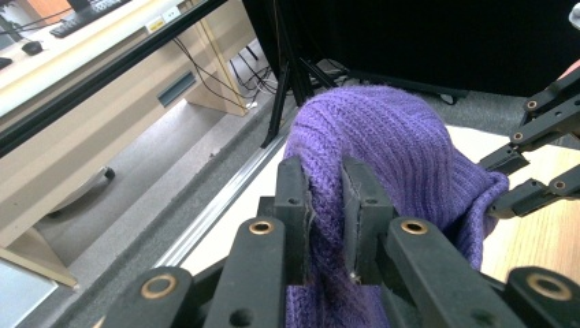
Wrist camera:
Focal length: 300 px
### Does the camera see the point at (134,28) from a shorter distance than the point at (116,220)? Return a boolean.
true

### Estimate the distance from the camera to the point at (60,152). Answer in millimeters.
approximately 1078 millimetres

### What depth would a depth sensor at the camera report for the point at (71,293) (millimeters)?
approximately 1201 millimetres

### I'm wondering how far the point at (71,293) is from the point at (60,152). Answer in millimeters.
approximately 586 millimetres

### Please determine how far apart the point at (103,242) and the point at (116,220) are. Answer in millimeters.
approximately 113 millimetres

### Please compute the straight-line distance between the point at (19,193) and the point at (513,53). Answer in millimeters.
approximately 1806 millimetres

